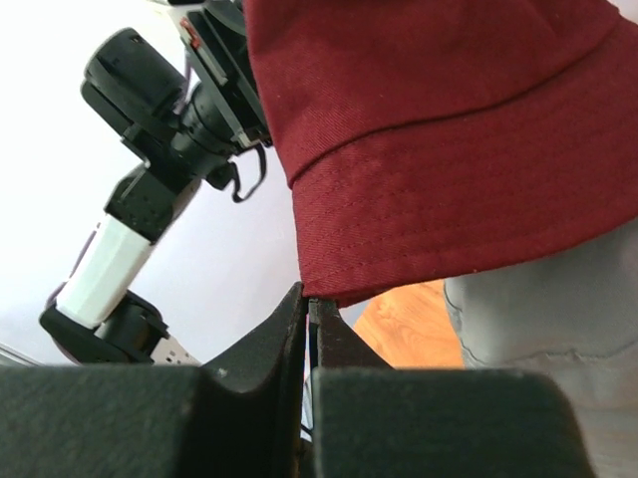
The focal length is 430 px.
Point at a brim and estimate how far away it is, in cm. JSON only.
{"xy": [455, 196], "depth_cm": 12.3}
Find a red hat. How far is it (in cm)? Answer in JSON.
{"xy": [489, 124], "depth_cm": 12.9}
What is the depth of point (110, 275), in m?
0.449
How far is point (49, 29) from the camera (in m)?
0.779
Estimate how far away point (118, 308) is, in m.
0.538
